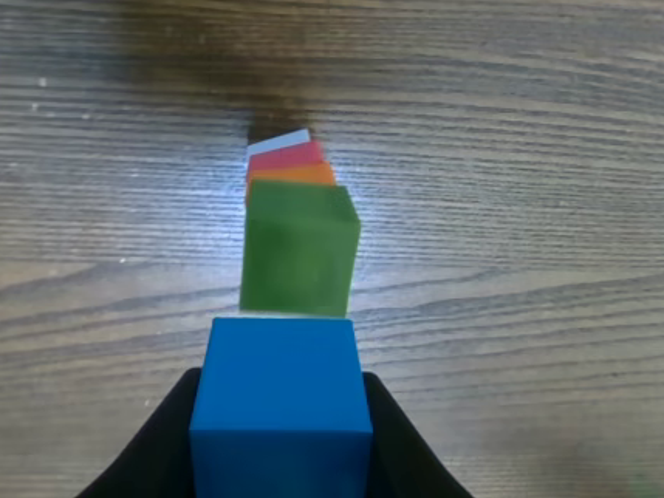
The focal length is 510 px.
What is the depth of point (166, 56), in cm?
19.5
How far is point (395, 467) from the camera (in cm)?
6.2
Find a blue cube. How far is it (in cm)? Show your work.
Position in the image: (282, 429)
Edges: (192, 417), (369, 417)
Span in the image = 369 - 192 = 177 px
Physical span ~ 2.5 cm
Depth = focal length * physical span / span in the image = 510 * 2.5 / 177 = 7.2 cm
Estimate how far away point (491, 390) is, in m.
0.262
